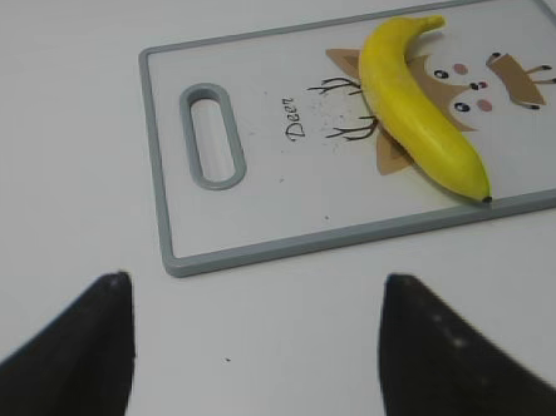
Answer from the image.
Q: Find the distance between the board near [254, 214] and the camera. No need to be exact.
A: The z-distance from the camera to the board near [254, 214] is 421mm.
Q: distance camera the spot at pixel [523, 137]
No need to be exact.
A: The spot at pixel [523, 137] has a depth from the camera of 463mm.
Q: Estimate depth: the spot at pixel [473, 374]. No need to be exact.
A: Looking through the camera, the spot at pixel [473, 374] is about 87mm away.
Q: Find the distance between the board near [254, 214] and the spot at pixel [186, 332]. No need to be exact.
A: The spot at pixel [186, 332] lies at a distance from the board near [254, 214] of about 92mm.
Q: depth of the spot at pixel [186, 332]
No need to be exact.
A: The camera is separated from the spot at pixel [186, 332] by 377mm.
Q: Distance of the spot at pixel [541, 302] relative to the spot at pixel [473, 374]? No need to be exact.
A: A straight line from the spot at pixel [473, 374] to the spot at pixel [541, 302] would be 333mm long.
Q: So how far away from us is the spot at pixel [251, 374] in this picture? No need to be exact.
A: The camera's distance to the spot at pixel [251, 374] comes out to 361mm.
